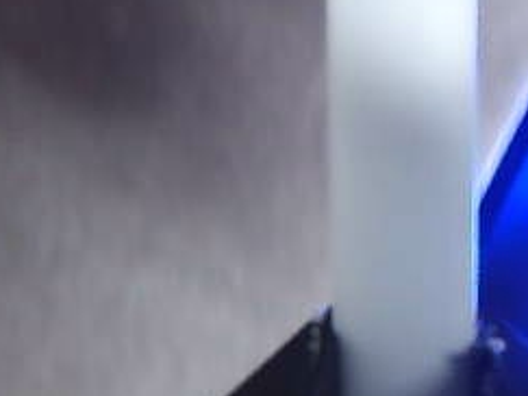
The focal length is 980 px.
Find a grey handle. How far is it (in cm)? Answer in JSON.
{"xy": [403, 59], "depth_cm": 11.1}
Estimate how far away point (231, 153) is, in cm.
22.4
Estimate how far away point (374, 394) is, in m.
0.115
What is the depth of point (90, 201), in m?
0.224
